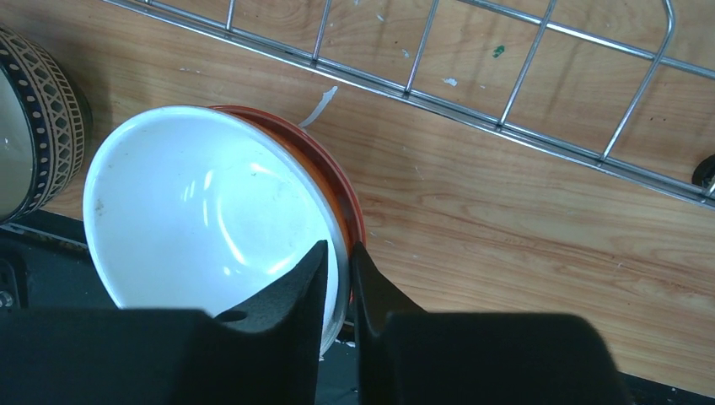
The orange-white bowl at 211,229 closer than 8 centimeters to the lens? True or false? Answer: false
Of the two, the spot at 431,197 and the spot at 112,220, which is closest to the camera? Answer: the spot at 112,220
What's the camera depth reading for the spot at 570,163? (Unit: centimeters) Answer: 17.9 centimeters
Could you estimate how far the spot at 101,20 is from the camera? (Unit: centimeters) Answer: 20.8 centimeters
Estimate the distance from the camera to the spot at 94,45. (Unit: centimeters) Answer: 21.3 centimeters
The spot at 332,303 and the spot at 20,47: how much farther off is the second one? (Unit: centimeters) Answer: 3.4 centimeters
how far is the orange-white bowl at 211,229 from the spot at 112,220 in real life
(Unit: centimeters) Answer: 4.3 centimeters
